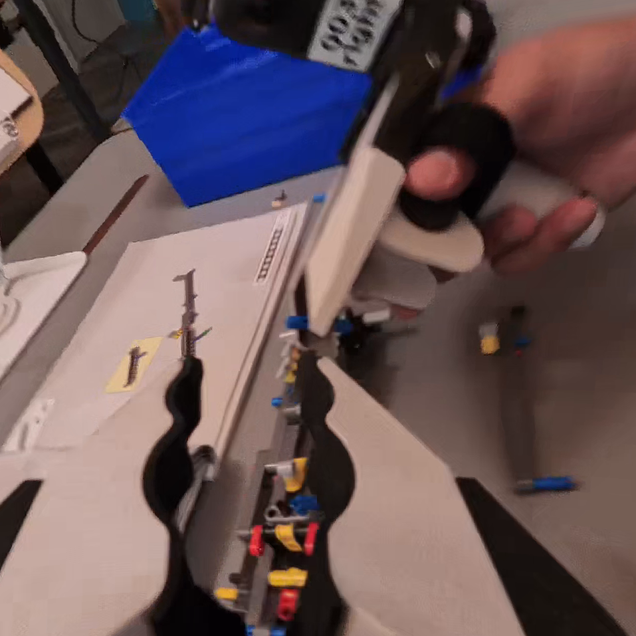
distance from camera to the long lego assembly at [275, 548]? In mm, please. Digits only.

237

If I'm looking through this camera, how far away is the spot at [304, 191]? In mm, please. Digits only.

514

Is the spot at [606, 2] farther from the camera than the spot at [481, 460]? (Y/N)

Y

Can you tell how far the spot at [442, 423] is from the camera? In mm, please. Digits only.

280

Of the two, the spot at [207, 628] and the spot at [351, 524], which is closest to the camera?

spot at [351, 524]

What's the depth of the spot at [113, 582] in this frame? In mm, please. Digits only.

66

How far apart are the long lego assembly at [275, 548] and the spot at [606, 2] in real space, point to point? In mm, please. Digits only.

576

